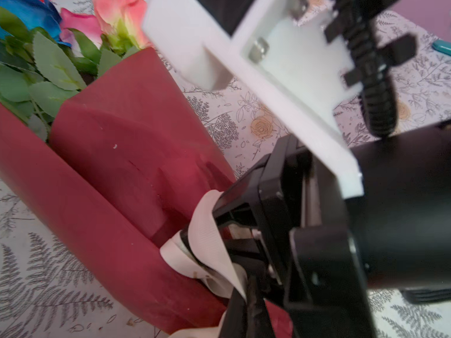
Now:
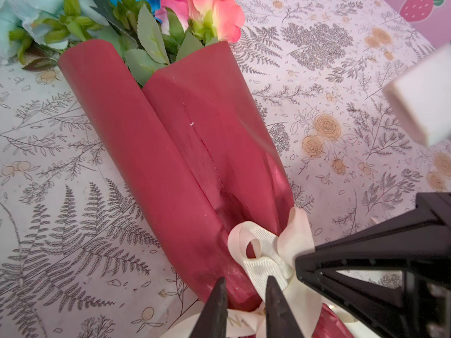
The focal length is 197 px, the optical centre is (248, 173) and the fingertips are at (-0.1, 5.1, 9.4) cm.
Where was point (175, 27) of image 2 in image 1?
[86, 47]
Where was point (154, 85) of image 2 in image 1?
[64, 118]
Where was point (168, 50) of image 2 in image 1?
[88, 73]
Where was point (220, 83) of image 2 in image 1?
[142, 93]
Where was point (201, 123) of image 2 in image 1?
[126, 143]
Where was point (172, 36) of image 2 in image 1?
[87, 57]
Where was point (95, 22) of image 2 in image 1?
out of view
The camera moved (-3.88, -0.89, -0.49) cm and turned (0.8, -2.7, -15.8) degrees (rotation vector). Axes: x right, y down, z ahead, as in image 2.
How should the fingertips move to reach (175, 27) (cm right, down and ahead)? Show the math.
In image 1: (86, 47)
Lens distortion: small
With the camera's turn undone = (86, 47) rotated by (-0.8, 2.7, 15.8) degrees = (140, 18)
Shift in x = 140 − 175 = -35 px
Pixels from centre = 140 − 248 = -108 px
Depth = (focal length × move right − pixels from centre × move ahead) ÷ shift = (197 × (-3.88) − (-108) × (-0.49)) ÷ (-35) = (-764.36 − 52.92) ÷ (-35) = -817.28 ÷ (-35) = 23.4 cm
Right of the camera ≈ -8.6 cm
Down from the camera ≈ -16.3 cm
Offset = (right, down, depth) − fingertips = (-8.6, -16.3, 23.4) − (-0.1, 5.1, 9.4) = (-8.5, -21.4, 14.0) cm
Would closing now pinch that exact spot? no
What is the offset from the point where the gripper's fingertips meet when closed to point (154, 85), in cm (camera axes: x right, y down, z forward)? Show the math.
In image 1: (64, 118)
Lens distortion: small
With the camera's turn undone = (64, 118) rotated by (-0.8, 2.7, 15.8) degrees = (102, 78)
Shift in x = 102 − 154 = -52 px
Pixels from centre = 102 − 248 = -146 px
Depth = (focal length × move right − pixels from centre × move ahead) ÷ shift = (197 × (-3.88) − (-146) × (-0.49)) ÷ (-52) = (-764.36 − 71.54) ÷ (-52) = -835.9 ÷ (-52) = 16.1 cm
Right of the camera ≈ -7.6 cm
Down from the camera ≈ -6.7 cm
Offset = (right, down, depth) − fingertips = (-7.6, -6.7, 16.1) − (-0.1, 5.1, 9.4) = (-7.5, -11.8, 6.7) cm
Would closing now pinch that exact spot? no
